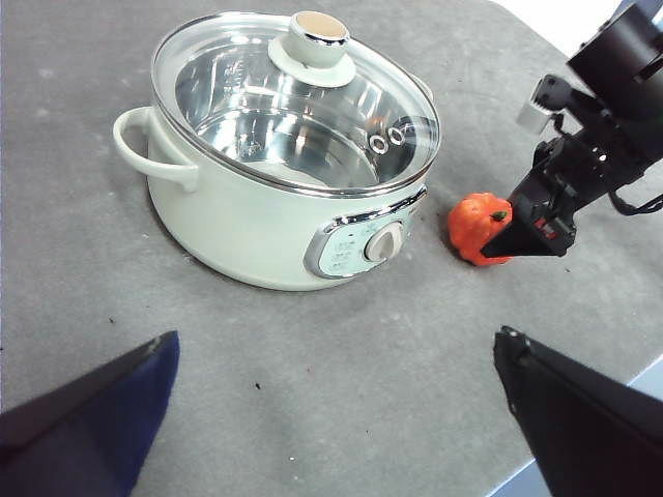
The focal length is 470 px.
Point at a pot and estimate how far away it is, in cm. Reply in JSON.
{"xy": [293, 140], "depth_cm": 50.6}
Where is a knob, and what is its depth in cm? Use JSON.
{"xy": [385, 243], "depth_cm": 37.8}
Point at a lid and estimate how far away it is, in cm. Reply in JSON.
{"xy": [329, 129], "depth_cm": 50.0}
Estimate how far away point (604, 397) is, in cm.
9.0
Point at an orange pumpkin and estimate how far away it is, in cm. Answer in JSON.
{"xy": [482, 214], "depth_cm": 48.2}
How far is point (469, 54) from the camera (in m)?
0.876
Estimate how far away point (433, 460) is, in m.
0.366
